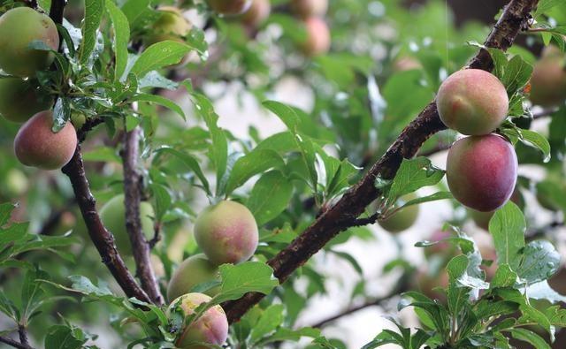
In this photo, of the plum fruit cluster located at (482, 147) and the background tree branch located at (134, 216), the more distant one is the background tree branch.
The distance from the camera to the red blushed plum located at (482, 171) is 24.4 inches.
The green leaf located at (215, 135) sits 29.0 inches from the camera.
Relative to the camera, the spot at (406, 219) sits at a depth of 33.7 inches.
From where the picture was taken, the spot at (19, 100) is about 25.8 inches away.
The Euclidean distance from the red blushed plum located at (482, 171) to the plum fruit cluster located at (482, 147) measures 0.6 inches.
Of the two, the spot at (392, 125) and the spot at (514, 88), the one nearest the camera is the spot at (514, 88).
